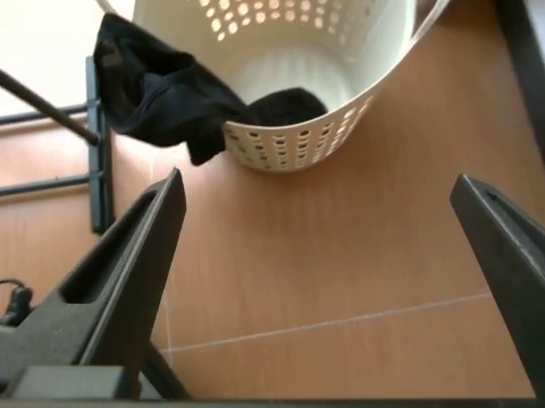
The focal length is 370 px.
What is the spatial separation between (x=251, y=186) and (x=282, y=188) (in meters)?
0.064

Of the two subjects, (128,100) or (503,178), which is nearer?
(128,100)

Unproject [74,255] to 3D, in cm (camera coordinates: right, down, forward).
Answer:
(-40.0, 10.5, 76.4)

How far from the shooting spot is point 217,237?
2.473 ft

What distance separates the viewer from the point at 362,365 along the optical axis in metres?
0.681

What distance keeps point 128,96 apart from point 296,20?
0.417 meters

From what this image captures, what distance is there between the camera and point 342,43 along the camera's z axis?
71.6 cm

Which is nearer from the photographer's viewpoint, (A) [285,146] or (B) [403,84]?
(A) [285,146]

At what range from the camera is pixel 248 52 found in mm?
755

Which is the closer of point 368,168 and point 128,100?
point 128,100

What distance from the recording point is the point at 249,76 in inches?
30.04

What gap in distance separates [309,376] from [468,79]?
2.337ft

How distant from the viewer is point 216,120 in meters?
0.464

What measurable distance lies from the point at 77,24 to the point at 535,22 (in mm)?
980

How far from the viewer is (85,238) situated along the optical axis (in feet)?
2.536

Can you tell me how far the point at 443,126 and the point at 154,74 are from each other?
597 millimetres

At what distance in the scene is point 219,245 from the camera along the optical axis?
0.750 metres

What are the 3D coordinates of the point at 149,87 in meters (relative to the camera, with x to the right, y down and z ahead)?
(-0.147, -0.140, 0.449)

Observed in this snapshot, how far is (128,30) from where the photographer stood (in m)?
0.446

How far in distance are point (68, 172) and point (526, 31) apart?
99.1cm

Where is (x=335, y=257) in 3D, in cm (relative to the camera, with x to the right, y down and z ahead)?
(12.7, 10.7, 72.7)
